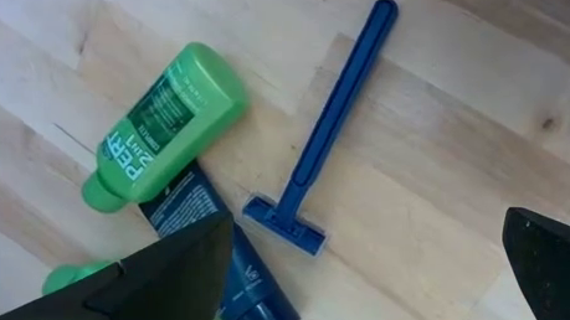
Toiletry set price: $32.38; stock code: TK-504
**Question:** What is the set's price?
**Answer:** The set's price is $32.38.

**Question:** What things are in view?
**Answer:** razor, green Pert bottle, dark blue tube, another green item, black gripper fingers, wooden surface

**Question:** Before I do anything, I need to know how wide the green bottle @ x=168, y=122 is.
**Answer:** Around 3.5 cm.

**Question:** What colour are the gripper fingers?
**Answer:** The gripper fingers are black.

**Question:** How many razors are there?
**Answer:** There is one razor.

